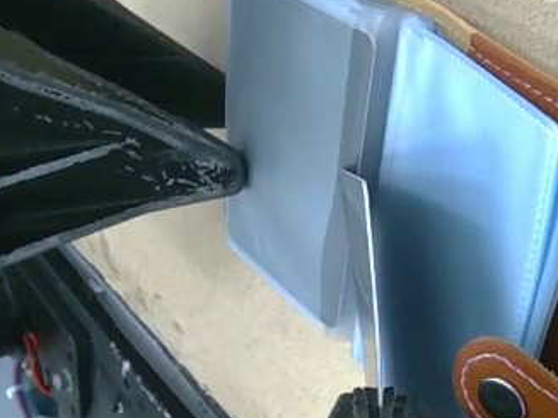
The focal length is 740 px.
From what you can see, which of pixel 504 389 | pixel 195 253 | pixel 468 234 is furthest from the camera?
pixel 195 253

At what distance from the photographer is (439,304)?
0.161 metres

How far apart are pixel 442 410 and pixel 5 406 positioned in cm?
51.4

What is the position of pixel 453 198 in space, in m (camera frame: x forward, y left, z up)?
(0.155, -0.037, 0.002)

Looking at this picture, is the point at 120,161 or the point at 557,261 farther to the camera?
the point at 120,161

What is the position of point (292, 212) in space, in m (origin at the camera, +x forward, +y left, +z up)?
(0.206, -0.004, -0.001)

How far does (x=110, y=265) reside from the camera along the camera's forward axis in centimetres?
38.7

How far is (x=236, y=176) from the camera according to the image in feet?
0.711

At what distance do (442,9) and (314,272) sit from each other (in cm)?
7.9

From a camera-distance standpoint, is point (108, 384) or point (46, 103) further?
point (108, 384)

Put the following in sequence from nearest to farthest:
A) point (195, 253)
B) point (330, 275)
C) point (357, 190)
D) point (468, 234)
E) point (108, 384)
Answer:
point (468, 234) → point (357, 190) → point (330, 275) → point (195, 253) → point (108, 384)

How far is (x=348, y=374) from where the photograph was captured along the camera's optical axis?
231mm

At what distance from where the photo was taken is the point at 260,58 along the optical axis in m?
0.202

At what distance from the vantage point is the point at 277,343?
0.861 ft

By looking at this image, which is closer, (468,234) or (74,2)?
(468,234)

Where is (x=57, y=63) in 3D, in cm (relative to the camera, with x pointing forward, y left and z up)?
(18.9, 5.2, 3.4)

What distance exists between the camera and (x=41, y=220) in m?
0.213

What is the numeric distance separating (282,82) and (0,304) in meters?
0.340

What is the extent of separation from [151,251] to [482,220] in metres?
0.215

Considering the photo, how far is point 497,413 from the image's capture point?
12.6cm

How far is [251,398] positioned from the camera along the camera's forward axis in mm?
289

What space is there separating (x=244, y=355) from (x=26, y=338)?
0.240 m

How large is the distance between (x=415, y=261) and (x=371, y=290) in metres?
0.012
